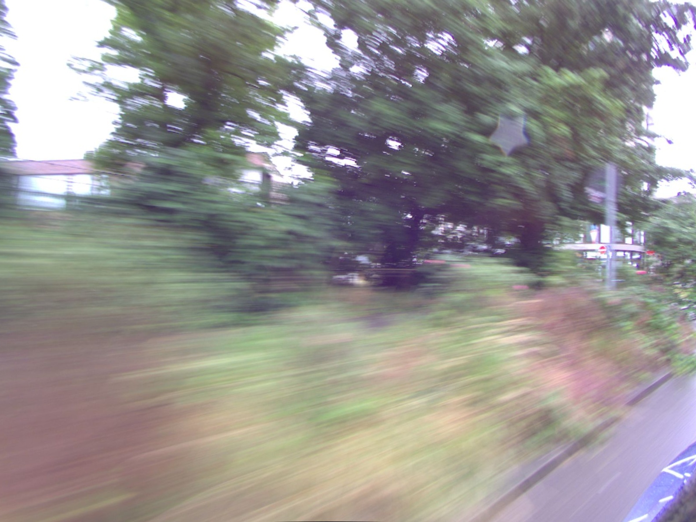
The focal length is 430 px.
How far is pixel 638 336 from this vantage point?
624 cm

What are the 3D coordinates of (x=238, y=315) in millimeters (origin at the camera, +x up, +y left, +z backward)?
(-810, 1706, -6642)

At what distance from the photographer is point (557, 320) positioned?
5028mm

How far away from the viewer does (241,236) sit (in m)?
6.68

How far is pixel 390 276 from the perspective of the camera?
512 inches

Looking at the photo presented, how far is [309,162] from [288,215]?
119 inches

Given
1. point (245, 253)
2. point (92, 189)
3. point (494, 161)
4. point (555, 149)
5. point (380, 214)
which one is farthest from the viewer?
point (555, 149)

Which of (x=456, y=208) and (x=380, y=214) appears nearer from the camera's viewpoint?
(x=380, y=214)

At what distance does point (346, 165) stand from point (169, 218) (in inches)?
189

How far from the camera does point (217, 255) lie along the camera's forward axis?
6774mm

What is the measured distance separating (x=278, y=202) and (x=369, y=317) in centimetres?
238

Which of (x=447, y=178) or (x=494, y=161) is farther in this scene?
(x=447, y=178)

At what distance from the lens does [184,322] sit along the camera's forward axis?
6.10 m

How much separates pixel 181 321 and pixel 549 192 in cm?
715

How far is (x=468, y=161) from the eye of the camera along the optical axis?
7738 mm

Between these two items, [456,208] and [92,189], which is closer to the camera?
[92,189]

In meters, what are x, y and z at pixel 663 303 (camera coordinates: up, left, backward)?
(-0.70, -5.39, -7.63)

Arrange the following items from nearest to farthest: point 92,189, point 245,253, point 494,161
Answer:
point 92,189 → point 245,253 → point 494,161

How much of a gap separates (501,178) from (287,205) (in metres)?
3.67

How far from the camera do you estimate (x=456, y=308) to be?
5644 mm

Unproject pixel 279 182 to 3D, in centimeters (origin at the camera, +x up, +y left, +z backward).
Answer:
(125, 116, -717)

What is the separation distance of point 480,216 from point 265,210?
28.8ft

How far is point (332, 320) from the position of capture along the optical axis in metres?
6.95
